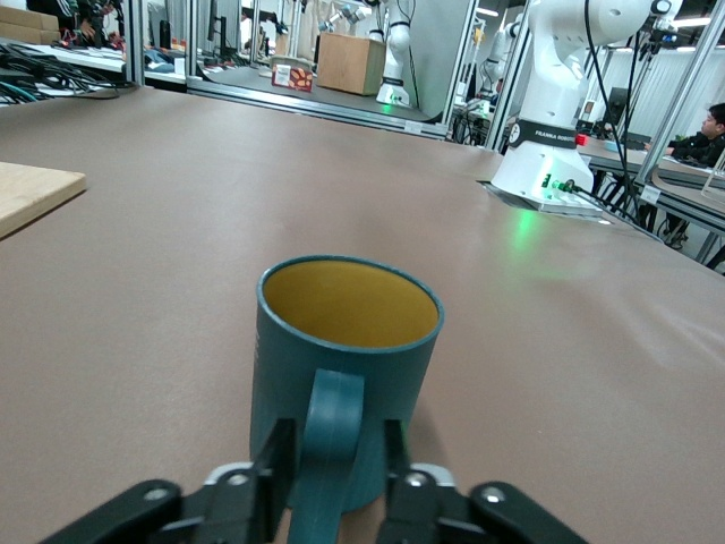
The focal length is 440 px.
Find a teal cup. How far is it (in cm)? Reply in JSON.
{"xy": [348, 325], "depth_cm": 22.0}
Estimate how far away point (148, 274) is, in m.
0.358
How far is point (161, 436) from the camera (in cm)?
21.8
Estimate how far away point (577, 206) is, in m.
0.841
